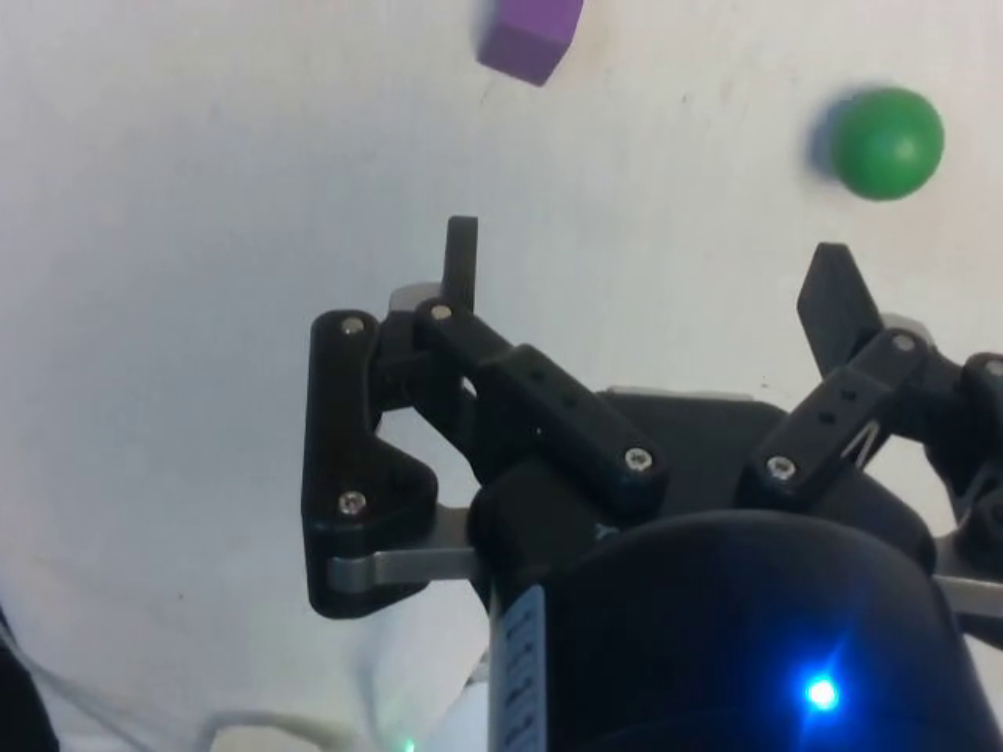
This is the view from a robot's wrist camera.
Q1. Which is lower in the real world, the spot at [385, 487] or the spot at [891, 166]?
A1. The spot at [891, 166].

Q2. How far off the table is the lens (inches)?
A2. 15.4in.

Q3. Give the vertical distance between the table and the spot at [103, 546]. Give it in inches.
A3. 0.0in.

